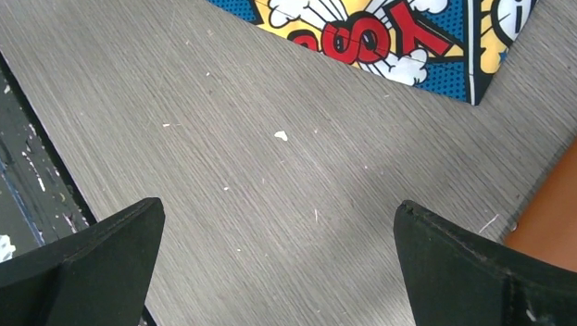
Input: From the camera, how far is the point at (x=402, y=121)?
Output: The point at (x=402, y=121) sits about 0.273 m away.
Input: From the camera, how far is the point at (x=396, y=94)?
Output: The point at (x=396, y=94) sits about 0.274 m away.
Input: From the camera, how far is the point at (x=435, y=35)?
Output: The point at (x=435, y=35) sits about 0.264 m away.
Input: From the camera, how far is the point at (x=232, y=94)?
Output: The point at (x=232, y=94) sits about 0.319 m away.
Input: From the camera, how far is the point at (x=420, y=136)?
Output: The point at (x=420, y=136) sits about 0.269 m away.
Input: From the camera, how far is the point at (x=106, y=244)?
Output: The point at (x=106, y=244) sits about 0.104 m away.
